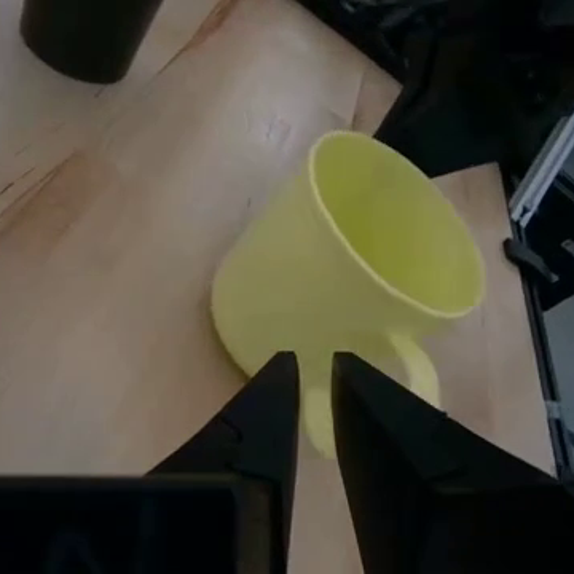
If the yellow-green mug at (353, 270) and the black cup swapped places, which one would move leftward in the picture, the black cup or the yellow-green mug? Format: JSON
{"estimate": "the yellow-green mug"}
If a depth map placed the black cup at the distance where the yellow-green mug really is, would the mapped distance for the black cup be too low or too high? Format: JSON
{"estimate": "too low"}
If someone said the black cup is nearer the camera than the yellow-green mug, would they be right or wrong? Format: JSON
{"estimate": "wrong"}
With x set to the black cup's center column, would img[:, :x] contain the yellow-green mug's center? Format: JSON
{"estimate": "no"}
